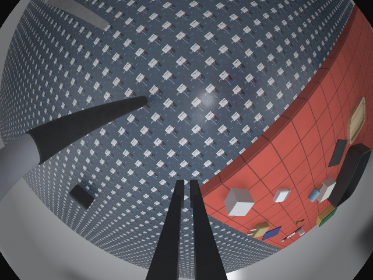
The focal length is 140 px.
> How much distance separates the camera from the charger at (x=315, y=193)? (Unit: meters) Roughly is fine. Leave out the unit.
0.21
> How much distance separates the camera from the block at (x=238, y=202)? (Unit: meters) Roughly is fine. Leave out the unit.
0.17
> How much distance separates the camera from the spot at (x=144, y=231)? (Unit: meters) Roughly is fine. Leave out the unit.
1.72
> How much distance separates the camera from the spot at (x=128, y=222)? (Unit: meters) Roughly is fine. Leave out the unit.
1.65
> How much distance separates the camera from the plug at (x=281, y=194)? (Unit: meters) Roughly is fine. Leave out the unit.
0.20
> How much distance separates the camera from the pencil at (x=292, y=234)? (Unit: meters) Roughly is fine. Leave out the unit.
0.30
